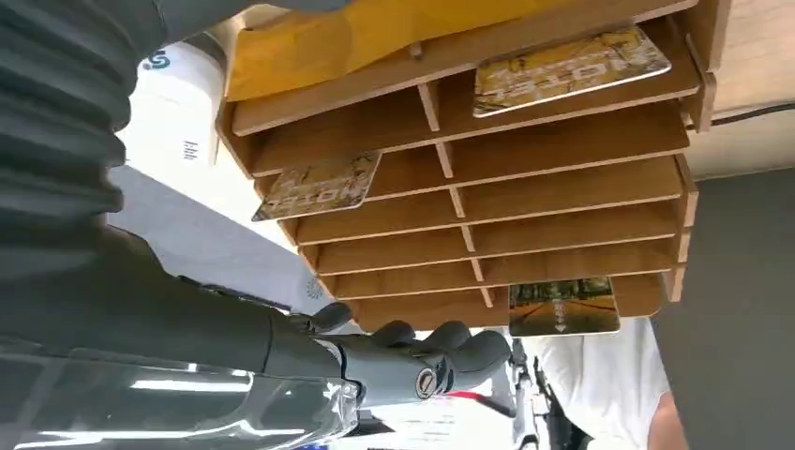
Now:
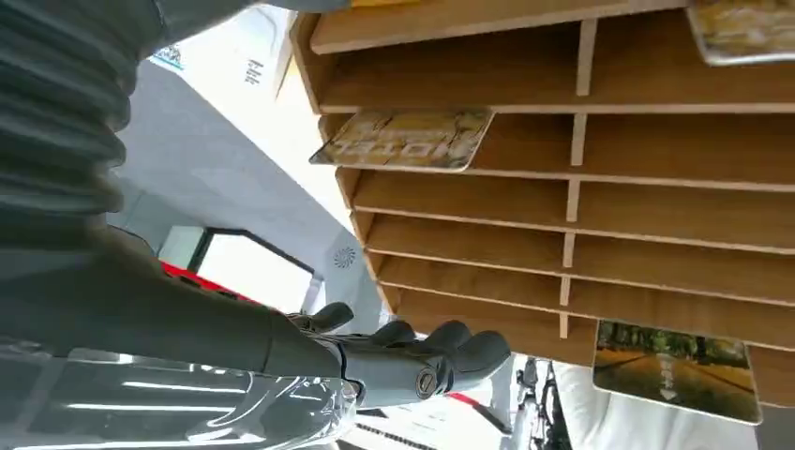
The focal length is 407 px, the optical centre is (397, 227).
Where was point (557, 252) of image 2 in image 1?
[461, 242]
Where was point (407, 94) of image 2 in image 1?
[315, 152]
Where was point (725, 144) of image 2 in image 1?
[543, 142]
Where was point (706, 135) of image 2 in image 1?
[531, 138]
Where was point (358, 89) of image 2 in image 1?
[278, 155]
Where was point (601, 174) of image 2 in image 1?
[467, 181]
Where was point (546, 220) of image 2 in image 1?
[444, 221]
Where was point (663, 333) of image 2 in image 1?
[554, 283]
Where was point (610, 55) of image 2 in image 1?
[451, 97]
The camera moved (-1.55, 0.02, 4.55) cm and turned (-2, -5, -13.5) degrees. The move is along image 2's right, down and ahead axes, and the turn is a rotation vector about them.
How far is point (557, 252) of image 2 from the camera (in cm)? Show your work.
Same point in image 1: (461, 242)
Lens distortion: small
Corrected for the turn = (461, 242) rotated by (2, 5, 13.5) degrees = (494, 247)
Disparity in x = 494 - 557 = -63 px
Pixels from centre = 494 - 397 = 97 px
Depth = (focal length * move right - pixels from centre * move ahead) / disparity = (407 * (-1.55) - 97 * 4.55) / (-63) = (-630.85 - 441.35) / (-63) = -1072.2 / (-63) = 17.0 cm
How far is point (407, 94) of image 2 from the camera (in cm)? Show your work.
Same point in image 1: (315, 152)
Lens distortion: small
Corrected for the turn = (315, 152) rotated by (2, 5, 13.5) degrees = (372, 125)
Disparity in x = 372 - 407 = -35 px
Pixels from centre = 372 - 397 = -25 px
Depth = (focal length * move right - pixels from centre * move ahead) / disparity = (407 * (-1.55) - (-25) * 4.55) / (-35) = (-630.85 - (-113.75)) / (-35) = -517.1 / (-35) = 14.8 cm
